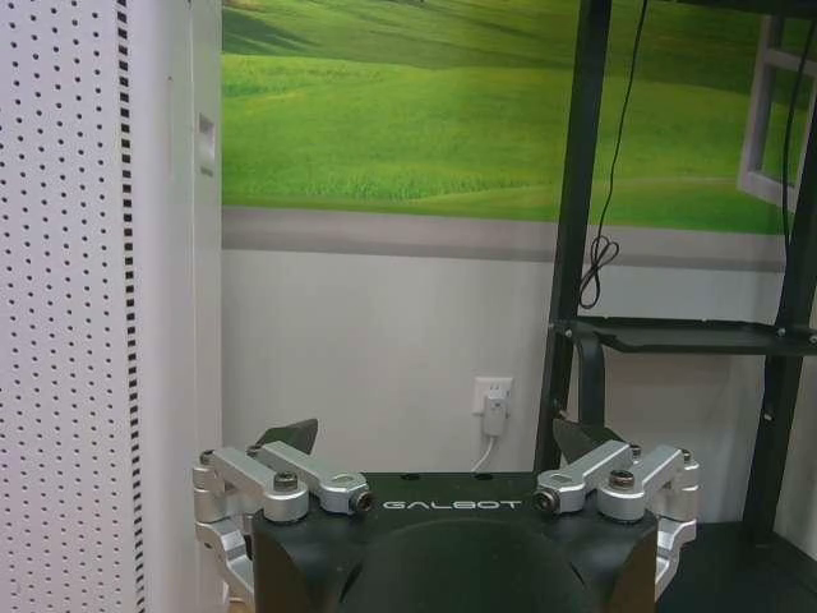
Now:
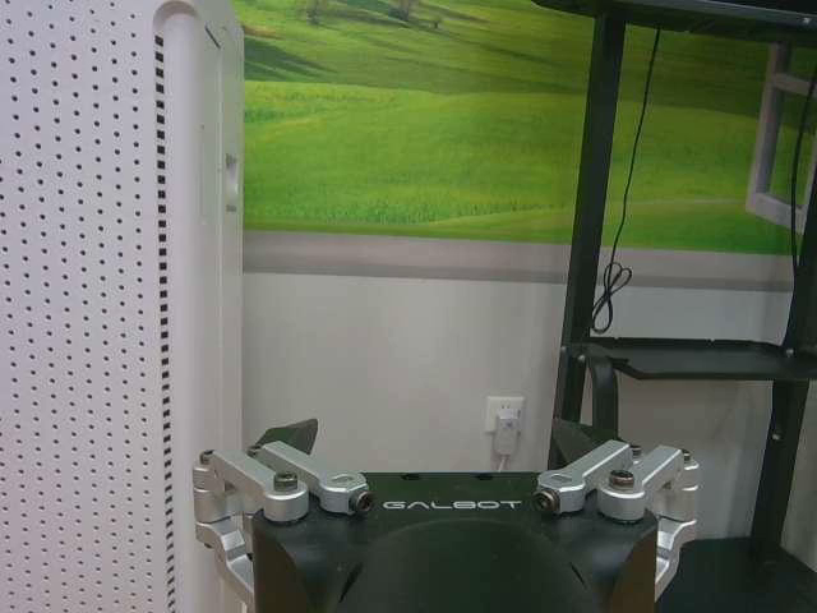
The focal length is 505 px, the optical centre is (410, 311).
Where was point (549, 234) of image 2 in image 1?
[537, 212]
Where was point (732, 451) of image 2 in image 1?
[724, 434]
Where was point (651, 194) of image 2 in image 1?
[641, 172]
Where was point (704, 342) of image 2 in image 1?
[694, 322]
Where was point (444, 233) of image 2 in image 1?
[431, 210]
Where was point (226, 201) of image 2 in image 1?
[200, 162]
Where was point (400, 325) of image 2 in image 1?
[386, 303]
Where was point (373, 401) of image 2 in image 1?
[359, 381]
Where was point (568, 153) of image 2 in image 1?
[557, 130]
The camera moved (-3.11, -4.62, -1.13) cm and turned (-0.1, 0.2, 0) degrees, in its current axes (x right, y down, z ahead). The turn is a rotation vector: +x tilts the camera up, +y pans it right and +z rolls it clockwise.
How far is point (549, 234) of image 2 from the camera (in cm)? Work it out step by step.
Match in image 1: (537, 212)
Lens distortion: small
Corrected for the turn = (537, 212) rotated by (0.1, -0.2, 0) degrees = (535, 211)
Shift in y = 211 - 234 = -23 px
Pixels from centre = 211 - 311 = -100 px
Depth = (focal length · move down - pixels from centre · move ahead) / shift = (505 · (-4.62) - (-100) · (-1.13)) / (-23) = (-2333.1 - 113) / (-23) = -2446.1 / (-23) = 106.4 cm
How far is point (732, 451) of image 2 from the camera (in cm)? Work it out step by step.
Match in image 1: (724, 434)
Lens distortion: small
Corrected for the turn = (724, 434) rotated by (0.1, -0.2, 0) degrees = (721, 433)
Shift in y = 433 - 451 = -18 px
Pixels from centre = 433 - 311 = 122 px
Depth = (focal length · move down - pixels from centre · move ahead) / shift = (505 · (-4.62) - 122 · (-1.13)) / (-18) = (-2333.1 - (-137.86)) / (-18) = -2195.24 / (-18) = 122.0 cm
